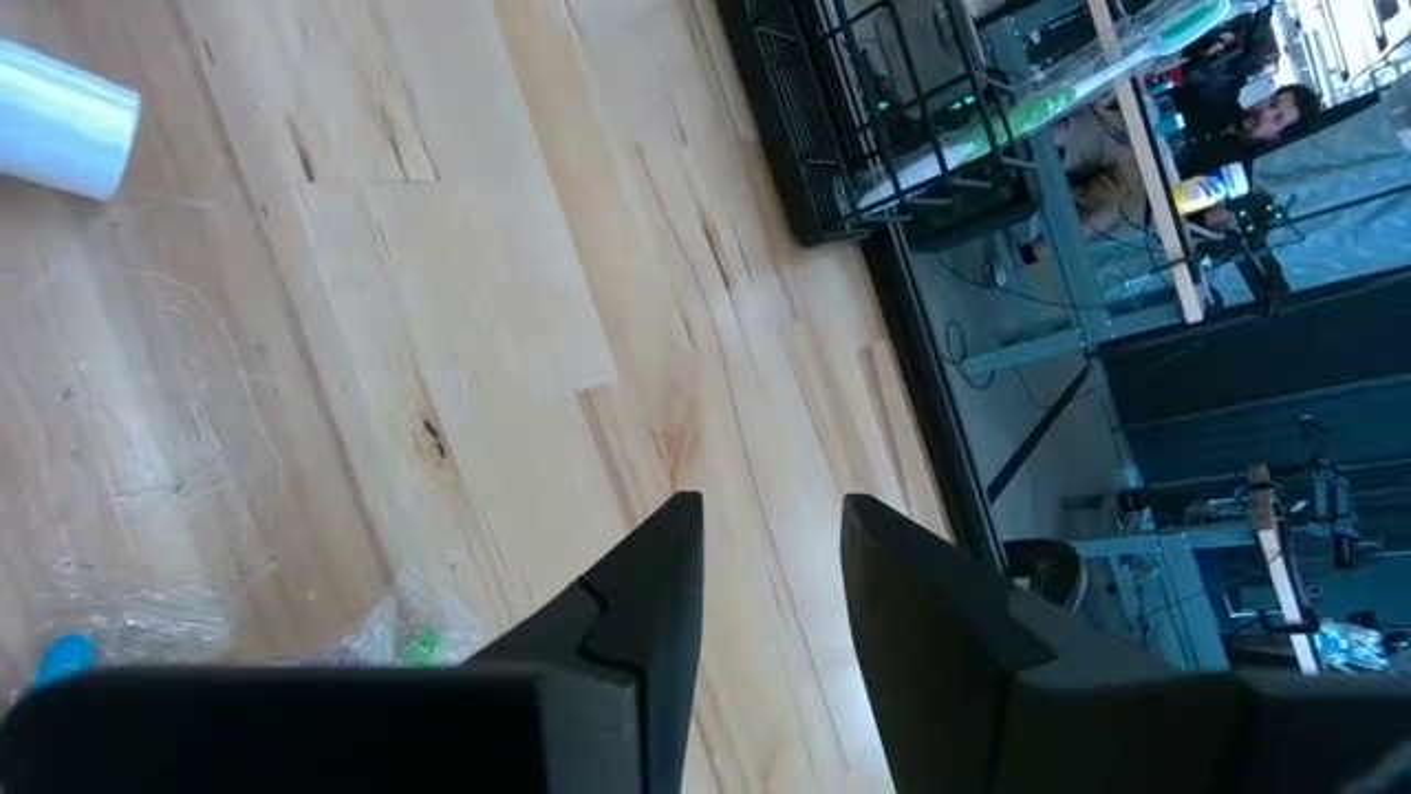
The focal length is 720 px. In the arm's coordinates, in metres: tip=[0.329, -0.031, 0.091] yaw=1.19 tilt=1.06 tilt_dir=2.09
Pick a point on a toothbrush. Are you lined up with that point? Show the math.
Toothbrush: at (1046, 106)
Going straight down, the gripper lands at: (420, 585)
Offset right in the picture ~ 0.215 m
Offset up in the picture ~ 0.233 m
Picture right, in the arm's axes = (cos(yaw), sin(yaw)) = (cos(1.19), sin(1.19)) = (0.372, 0.928)
Picture up, in the arm's axes = (-sin(yaw), cos(yaw)) = (-0.928, 0.372)
Move = offset right * picture right + offset up * picture up = 0.215 * (0.372, 0.928) + 0.233 * (-0.928, 0.372) = (-0.136, 0.286) m
Target = tip + move = (0.329, -0.031) + (-0.136, 0.286) = (0.193, 0.255) m
Distance to move = sqrt((-0.136)**2 + 0.286**2) = 0.317 m
Lined up (within 0.02 m)? 0.317 >= 0.02, so no
